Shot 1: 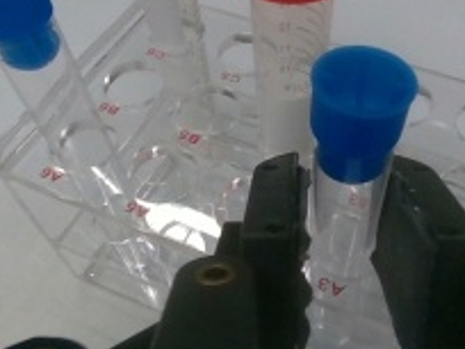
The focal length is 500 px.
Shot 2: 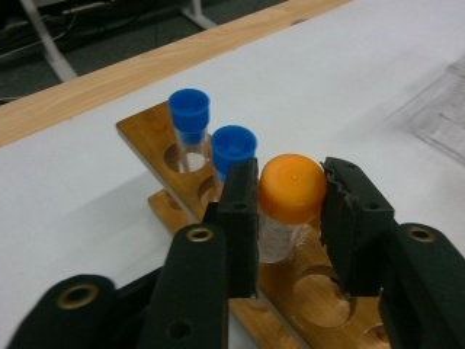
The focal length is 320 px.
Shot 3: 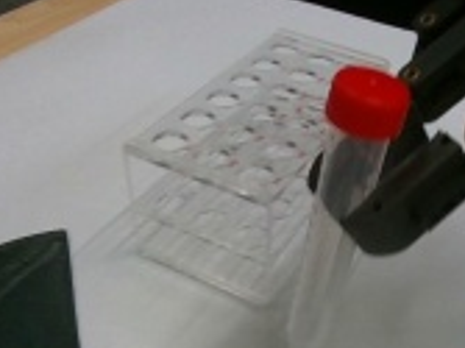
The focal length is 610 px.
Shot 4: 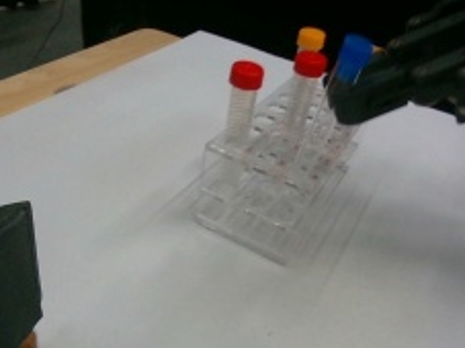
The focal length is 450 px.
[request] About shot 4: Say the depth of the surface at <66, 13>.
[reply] 2.432m
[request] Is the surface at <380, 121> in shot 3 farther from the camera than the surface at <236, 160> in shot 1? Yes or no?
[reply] yes
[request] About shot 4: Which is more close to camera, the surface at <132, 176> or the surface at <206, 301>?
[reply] the surface at <206, 301>
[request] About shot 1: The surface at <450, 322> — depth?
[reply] 0.073m
